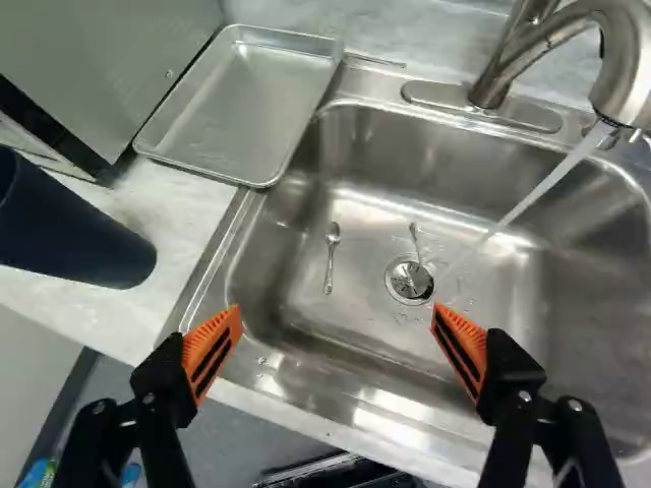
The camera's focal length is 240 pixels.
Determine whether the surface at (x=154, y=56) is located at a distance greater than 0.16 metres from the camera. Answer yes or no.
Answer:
yes
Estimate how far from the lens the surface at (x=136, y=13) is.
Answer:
about 29.7 centimetres
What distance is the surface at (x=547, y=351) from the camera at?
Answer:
about 42.3 centimetres
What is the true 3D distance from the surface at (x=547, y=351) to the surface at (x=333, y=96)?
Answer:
about 58.5 centimetres
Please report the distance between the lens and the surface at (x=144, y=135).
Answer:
about 35.7 centimetres
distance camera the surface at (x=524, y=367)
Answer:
about 11.0 centimetres
